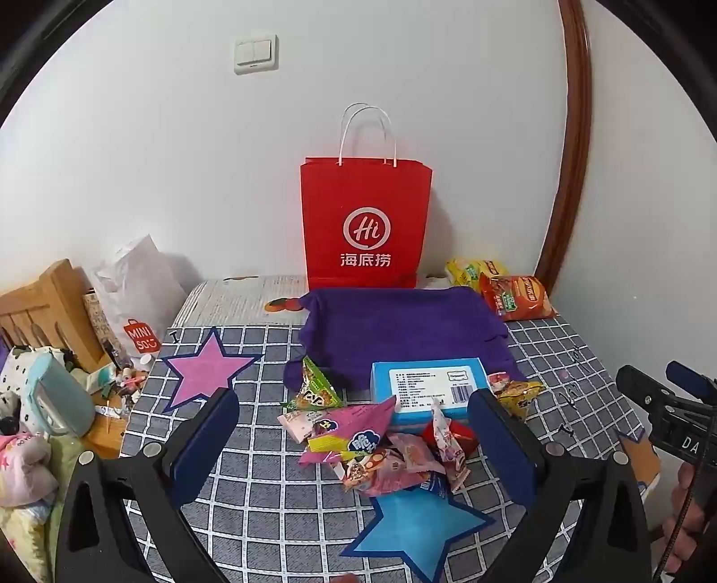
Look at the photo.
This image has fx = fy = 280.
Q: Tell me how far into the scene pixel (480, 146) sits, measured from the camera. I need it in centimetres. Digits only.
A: 50.0
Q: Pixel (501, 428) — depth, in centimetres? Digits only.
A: 7.5
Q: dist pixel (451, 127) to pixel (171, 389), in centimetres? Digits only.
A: 73.2
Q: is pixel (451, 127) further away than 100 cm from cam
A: no
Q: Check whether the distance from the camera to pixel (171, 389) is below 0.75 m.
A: yes
